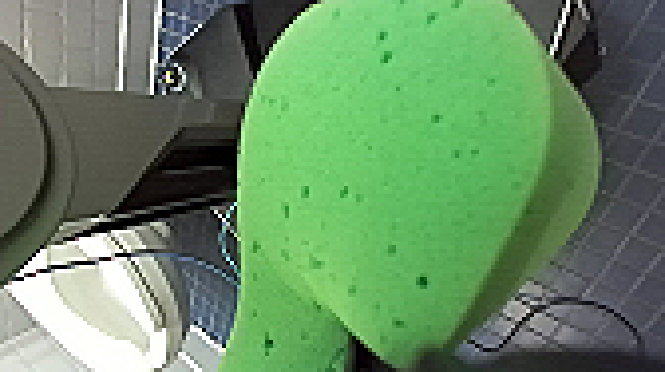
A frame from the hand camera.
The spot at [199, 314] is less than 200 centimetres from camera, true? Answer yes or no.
yes
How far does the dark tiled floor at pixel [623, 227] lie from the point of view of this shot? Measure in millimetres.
It's 605 millimetres away.
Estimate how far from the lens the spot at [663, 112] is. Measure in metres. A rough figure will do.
It's 0.55 metres away.
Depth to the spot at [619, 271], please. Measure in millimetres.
617 millimetres from the camera.
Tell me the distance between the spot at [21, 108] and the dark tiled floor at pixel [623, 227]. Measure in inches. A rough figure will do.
Around 32 inches, point to point.
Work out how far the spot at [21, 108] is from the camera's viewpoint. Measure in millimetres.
That's 148 millimetres.
